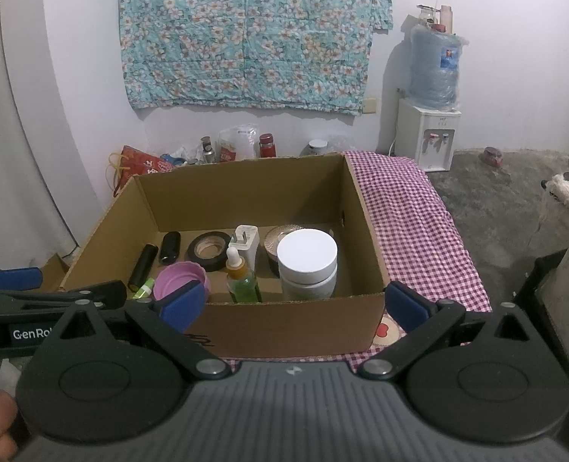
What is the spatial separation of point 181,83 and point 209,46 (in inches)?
9.89

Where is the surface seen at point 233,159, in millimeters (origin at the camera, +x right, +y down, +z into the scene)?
(-275, -381, 1485)

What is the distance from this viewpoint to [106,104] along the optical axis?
1050 mm

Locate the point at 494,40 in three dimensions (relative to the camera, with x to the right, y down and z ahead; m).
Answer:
(1.232, -1.118, 1.040)

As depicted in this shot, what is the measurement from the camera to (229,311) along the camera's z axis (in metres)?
0.239

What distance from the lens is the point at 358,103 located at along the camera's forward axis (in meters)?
1.397

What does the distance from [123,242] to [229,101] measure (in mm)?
1228

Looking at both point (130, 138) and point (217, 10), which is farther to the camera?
point (130, 138)

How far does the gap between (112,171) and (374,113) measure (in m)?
1.384

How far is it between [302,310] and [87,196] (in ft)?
3.833

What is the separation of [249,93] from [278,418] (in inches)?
59.70

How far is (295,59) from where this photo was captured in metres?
1.243

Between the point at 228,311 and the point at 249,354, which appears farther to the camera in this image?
the point at 249,354

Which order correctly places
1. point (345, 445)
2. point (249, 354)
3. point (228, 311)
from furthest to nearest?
point (249, 354), point (228, 311), point (345, 445)

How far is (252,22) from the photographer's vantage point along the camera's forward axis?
1.103 metres

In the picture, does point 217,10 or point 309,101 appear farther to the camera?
point 309,101

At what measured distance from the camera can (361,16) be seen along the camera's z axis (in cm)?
108.3

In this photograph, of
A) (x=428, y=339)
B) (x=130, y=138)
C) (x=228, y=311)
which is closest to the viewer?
(x=428, y=339)

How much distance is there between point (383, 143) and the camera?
1566mm

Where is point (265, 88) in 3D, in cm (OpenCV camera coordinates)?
(-10.3, -72.6, 134.1)

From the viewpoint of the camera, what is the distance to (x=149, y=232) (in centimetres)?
43.7

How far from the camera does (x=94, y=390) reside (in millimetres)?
42

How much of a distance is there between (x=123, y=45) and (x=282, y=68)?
2.903 ft
